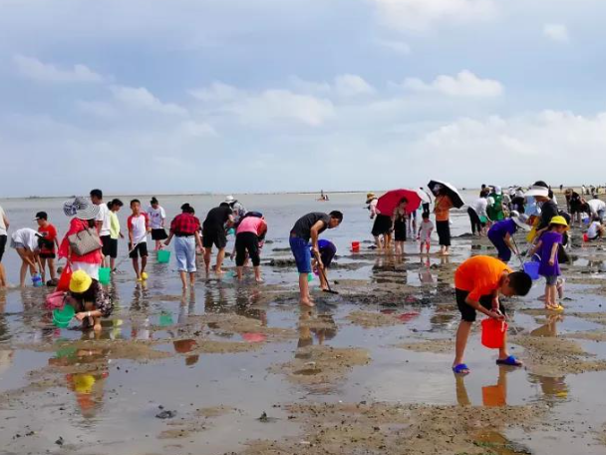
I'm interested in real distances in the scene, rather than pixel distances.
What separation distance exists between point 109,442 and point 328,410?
164cm

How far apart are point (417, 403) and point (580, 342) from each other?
283 cm

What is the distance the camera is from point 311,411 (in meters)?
4.90

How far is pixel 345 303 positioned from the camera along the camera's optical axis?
379 inches

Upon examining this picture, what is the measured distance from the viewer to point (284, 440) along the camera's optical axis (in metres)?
4.35

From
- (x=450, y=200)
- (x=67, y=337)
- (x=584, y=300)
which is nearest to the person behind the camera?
(x=67, y=337)

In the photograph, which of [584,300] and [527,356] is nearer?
[527,356]

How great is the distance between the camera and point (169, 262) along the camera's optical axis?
53.3ft

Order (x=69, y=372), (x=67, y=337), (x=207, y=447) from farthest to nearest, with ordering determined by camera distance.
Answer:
(x=67, y=337) → (x=69, y=372) → (x=207, y=447)

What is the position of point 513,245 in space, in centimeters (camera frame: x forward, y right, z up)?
(1011, 342, -30)

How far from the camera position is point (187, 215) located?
1158cm

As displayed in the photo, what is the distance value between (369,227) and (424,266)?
50.4 feet

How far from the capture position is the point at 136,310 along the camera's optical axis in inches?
370

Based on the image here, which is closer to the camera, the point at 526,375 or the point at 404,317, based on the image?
the point at 526,375

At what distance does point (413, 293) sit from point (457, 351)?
4489mm

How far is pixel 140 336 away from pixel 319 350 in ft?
7.61

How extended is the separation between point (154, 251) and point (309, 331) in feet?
40.6

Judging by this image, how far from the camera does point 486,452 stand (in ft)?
13.4

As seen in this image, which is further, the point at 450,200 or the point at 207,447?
the point at 450,200

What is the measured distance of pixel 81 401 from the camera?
17.2ft

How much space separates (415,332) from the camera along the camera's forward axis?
299 inches

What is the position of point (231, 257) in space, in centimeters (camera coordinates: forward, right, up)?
(1687, -191, -82)

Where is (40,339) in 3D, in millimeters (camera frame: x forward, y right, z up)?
(7605, -3155, -1348)
